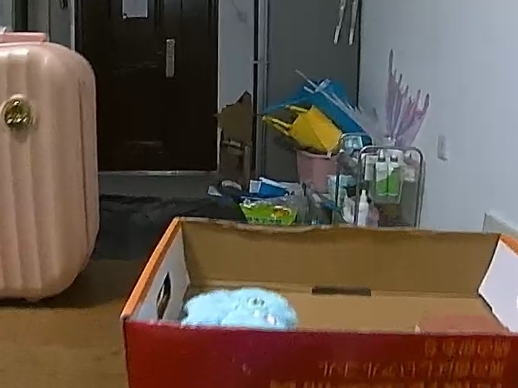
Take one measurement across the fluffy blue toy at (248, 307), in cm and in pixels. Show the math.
Real size ≈ 8.6 cm
Edges: (184, 305), (294, 310)
Size in the image = √((294 - 184)² + (310 - 305)²) = 110 px
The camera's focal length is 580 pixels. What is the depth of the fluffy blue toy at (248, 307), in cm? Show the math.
Distance from the camera = focal length · real size / size in the image = 580 · 8.6 / 110 = 45.3 cm
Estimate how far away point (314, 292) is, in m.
0.555
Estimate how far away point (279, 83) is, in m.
2.891
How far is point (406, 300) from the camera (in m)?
0.537
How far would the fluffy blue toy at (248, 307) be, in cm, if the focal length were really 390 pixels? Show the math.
Distance from the camera = focal length · real size / size in the image = 390 · 8.6 / 110 = 30.5 cm
